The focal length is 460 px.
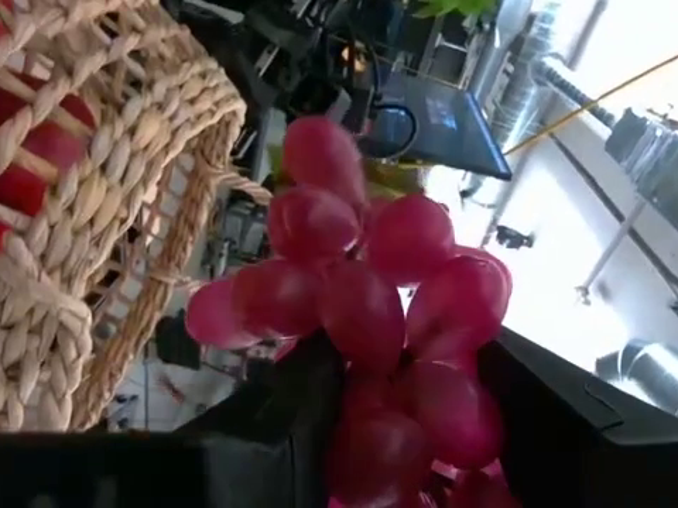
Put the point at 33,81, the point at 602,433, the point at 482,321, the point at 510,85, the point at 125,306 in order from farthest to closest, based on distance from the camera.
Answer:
1. the point at 510,85
2. the point at 125,306
3. the point at 33,81
4. the point at 482,321
5. the point at 602,433

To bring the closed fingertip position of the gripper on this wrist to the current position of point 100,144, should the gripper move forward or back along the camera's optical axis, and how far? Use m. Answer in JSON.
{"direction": "forward", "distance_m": 0.088}

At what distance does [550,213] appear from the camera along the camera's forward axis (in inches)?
159.63

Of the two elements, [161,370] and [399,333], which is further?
[161,370]

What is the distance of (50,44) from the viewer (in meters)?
0.196

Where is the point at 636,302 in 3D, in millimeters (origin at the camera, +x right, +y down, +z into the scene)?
(1949, 320, 2832)

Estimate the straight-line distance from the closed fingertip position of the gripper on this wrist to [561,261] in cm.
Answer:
405.9

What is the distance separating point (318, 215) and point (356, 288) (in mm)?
21

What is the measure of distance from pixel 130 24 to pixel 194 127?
0.193 ft

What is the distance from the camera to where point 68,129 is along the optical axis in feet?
0.628

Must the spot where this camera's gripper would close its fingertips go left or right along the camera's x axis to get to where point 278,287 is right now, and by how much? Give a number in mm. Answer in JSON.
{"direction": "left", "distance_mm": 31}

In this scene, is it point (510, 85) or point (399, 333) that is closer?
point (399, 333)

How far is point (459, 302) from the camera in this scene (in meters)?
0.085

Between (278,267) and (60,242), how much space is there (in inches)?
4.94

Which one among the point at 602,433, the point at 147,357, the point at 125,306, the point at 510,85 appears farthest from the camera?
the point at 510,85

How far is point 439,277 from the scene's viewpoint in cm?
8.8

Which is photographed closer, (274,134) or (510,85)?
(274,134)

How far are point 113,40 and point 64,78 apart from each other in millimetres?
36

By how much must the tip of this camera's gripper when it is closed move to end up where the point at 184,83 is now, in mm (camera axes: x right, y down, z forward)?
(-98, -107, 132)

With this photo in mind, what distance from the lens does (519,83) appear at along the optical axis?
4.596m

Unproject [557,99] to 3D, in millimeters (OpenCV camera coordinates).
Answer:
(2059, -1459, 4147)

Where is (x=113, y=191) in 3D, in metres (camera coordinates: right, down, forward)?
(-0.095, -0.027, 0.200)

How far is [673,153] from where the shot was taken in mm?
2296

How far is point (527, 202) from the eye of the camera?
4.452 m

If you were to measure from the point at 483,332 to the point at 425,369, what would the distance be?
0.013 m

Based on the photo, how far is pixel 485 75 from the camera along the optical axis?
4.967 metres

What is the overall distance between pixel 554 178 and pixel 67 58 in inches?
177.10
